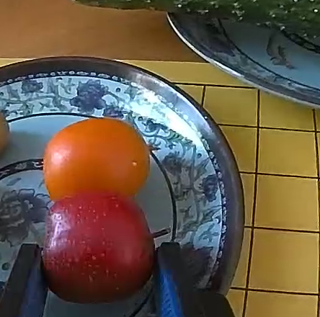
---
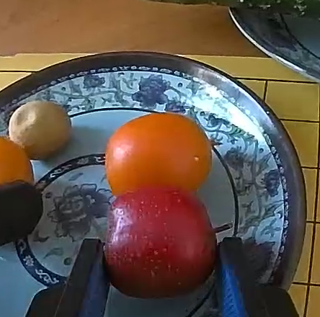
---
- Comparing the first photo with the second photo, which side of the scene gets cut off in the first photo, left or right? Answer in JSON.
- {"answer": "left"}
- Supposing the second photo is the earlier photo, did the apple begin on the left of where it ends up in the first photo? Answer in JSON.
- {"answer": "no"}
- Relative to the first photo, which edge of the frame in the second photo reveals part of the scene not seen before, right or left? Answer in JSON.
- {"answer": "left"}
